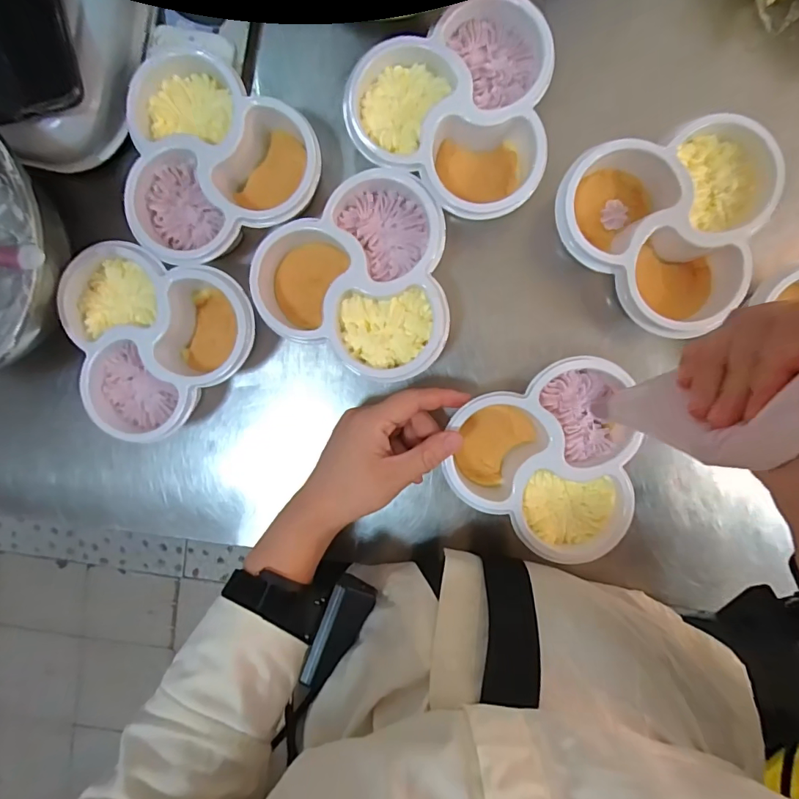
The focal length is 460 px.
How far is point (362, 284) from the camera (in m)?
0.32
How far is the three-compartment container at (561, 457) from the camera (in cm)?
34.0
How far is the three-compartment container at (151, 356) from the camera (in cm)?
35.4
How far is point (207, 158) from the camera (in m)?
0.31
